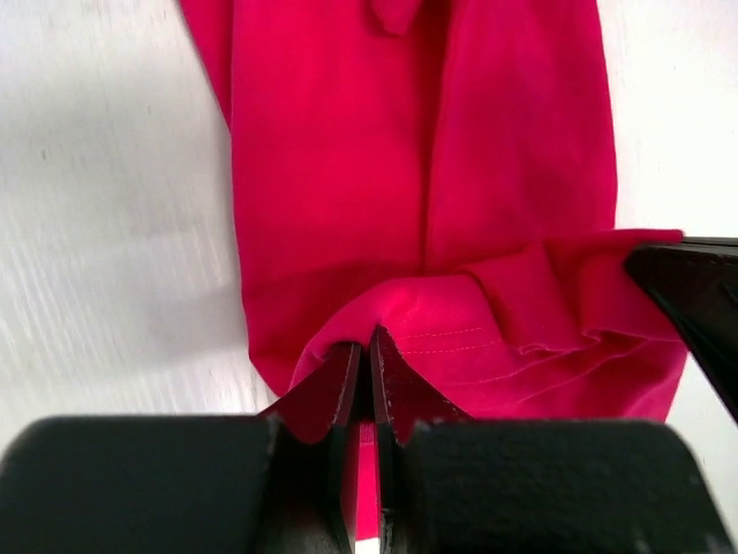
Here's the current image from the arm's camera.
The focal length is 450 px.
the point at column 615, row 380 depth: 7.7 in
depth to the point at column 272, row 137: 6.8 in
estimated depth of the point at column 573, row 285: 7.2 in
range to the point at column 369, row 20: 7.1 in
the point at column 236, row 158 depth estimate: 6.7 in
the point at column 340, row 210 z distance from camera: 7.2 in
